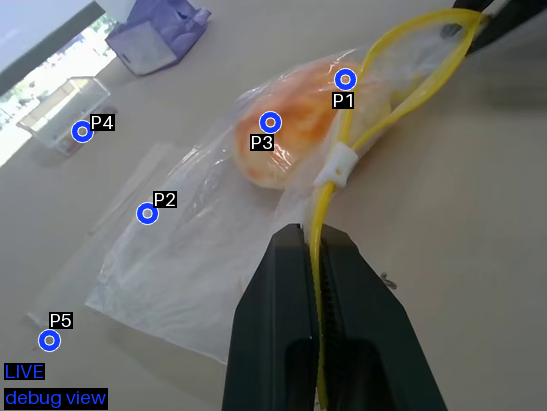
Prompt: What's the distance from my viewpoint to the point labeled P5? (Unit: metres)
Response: approximately 0.210 m

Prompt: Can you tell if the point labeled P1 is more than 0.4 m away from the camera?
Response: no

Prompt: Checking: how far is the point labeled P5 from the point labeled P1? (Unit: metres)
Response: approximately 0.238 m

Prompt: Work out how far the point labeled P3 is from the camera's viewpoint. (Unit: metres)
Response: approximately 0.179 m

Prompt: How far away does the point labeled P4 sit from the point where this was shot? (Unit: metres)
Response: approximately 0.401 m

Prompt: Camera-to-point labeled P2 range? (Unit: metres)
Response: approximately 0.232 m

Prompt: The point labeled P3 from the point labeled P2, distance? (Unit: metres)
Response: approximately 0.112 m

